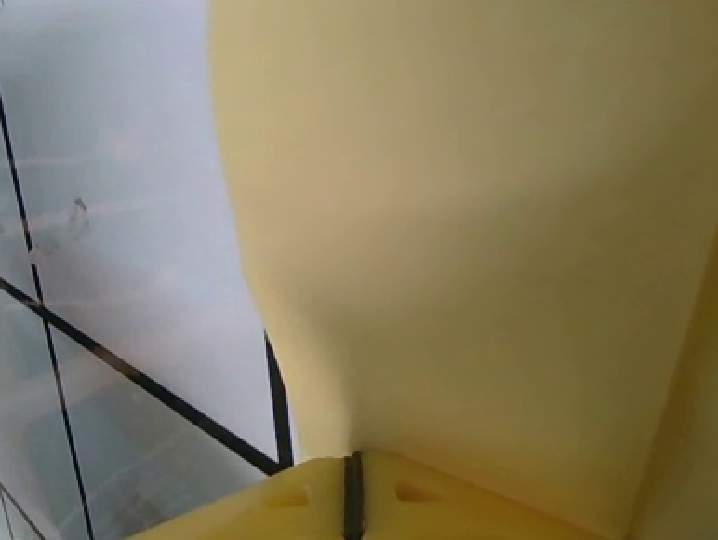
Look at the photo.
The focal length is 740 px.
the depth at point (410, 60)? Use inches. 2.8 inches.
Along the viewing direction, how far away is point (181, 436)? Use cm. Estimated at 14.1 centimeters.
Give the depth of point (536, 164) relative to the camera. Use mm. Depth: 65 millimeters.
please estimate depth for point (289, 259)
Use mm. Looks like 97 millimeters.
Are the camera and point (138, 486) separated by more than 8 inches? no
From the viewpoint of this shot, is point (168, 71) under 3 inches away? no
